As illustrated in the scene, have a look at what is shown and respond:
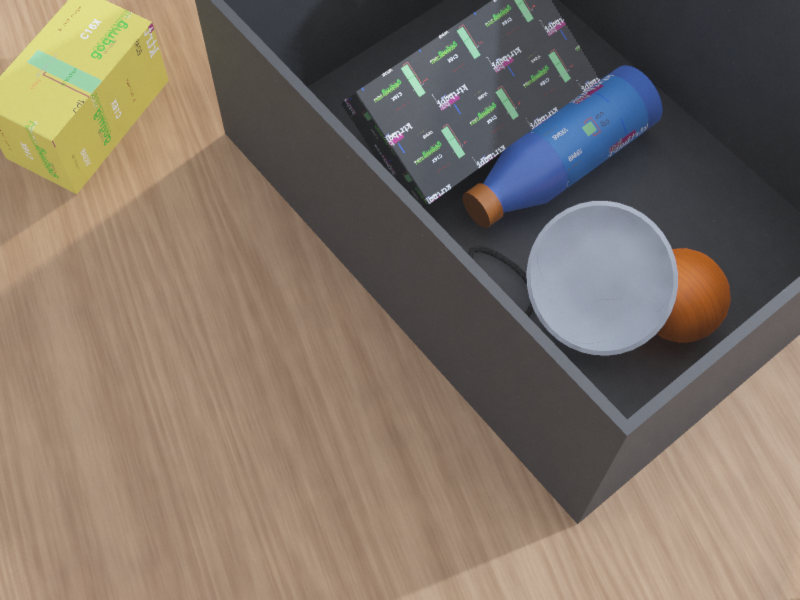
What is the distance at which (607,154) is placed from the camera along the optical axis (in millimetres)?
821

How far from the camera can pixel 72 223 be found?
2.712 ft

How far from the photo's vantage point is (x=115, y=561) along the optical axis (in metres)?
0.713

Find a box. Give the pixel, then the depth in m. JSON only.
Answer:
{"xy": [78, 90], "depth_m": 0.794}

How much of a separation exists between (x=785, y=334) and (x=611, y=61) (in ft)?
0.940

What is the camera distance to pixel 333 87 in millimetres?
882

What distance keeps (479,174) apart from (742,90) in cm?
20.1

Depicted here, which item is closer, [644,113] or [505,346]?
[505,346]

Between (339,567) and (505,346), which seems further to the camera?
(339,567)

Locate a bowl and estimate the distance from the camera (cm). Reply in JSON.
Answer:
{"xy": [602, 278], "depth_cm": 75.7}

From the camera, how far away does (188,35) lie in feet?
2.980

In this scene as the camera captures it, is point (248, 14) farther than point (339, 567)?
Yes

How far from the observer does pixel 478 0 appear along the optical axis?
924mm

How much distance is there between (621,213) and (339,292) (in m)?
0.209

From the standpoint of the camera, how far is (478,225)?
32.50 inches

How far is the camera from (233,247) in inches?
32.23

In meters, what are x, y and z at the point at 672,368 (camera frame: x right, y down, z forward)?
(0.191, 0.048, 0.774)

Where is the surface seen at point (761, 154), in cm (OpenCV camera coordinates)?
(27.1, -10.9, 83.0)

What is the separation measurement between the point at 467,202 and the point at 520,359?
0.201 m
